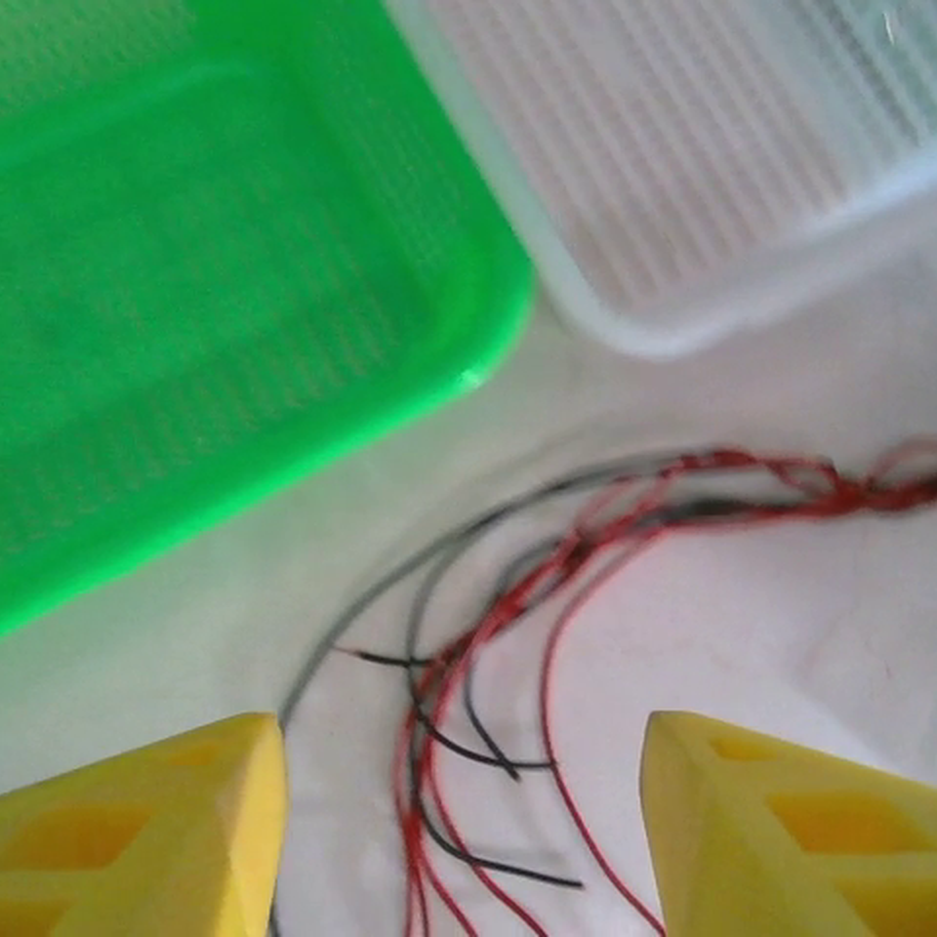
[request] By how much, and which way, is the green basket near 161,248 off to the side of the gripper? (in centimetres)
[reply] left 14.5
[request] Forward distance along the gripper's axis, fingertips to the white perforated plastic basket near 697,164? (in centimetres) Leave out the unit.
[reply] 36.6
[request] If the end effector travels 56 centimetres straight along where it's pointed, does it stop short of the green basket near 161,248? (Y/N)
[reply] N
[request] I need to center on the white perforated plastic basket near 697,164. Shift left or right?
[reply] right
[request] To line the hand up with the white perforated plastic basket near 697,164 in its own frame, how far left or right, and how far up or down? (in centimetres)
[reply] right 12.7 / up 4.1
